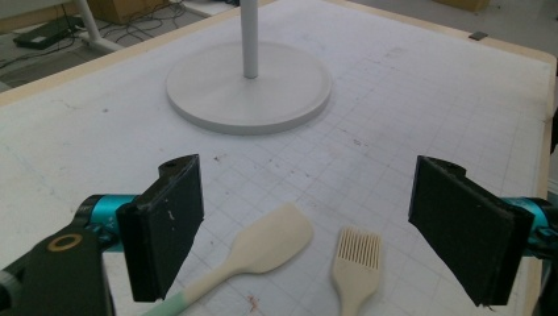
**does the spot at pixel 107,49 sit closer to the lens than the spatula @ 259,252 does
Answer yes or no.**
no

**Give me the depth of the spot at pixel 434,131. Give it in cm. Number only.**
32.1

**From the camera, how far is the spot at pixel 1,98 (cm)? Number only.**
33.2

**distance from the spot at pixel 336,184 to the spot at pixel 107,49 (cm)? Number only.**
179.1

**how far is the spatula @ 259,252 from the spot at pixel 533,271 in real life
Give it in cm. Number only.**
20.3

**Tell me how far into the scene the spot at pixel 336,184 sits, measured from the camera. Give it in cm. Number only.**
26.0

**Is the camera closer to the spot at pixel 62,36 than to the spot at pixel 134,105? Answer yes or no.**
no

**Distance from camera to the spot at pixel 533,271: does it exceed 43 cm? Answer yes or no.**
no

